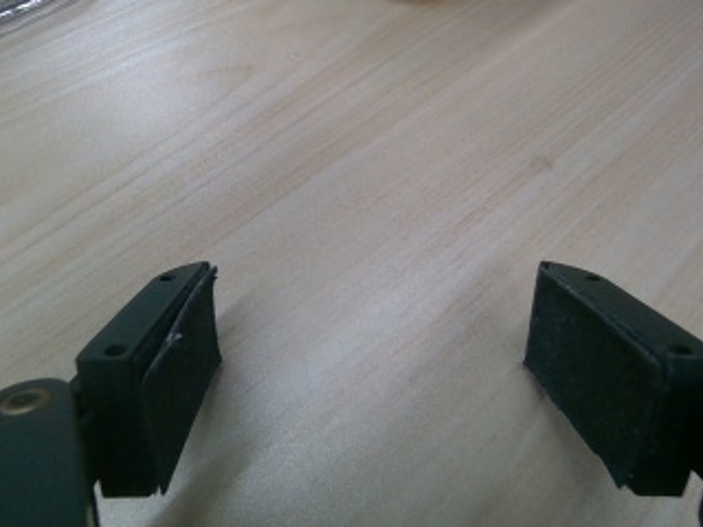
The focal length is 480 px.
(1) Say the depth of pixel (88,93). No need to be exact.
Solution: Pixel (88,93) sits about 14 cm away.
(2) what depth is pixel (363,31) at
No need to be exact.
Solution: Roughly 16 cm.
(3) farther from camera: pixel (319,55) or pixel (389,323)?
Solution: The more distant is pixel (319,55).
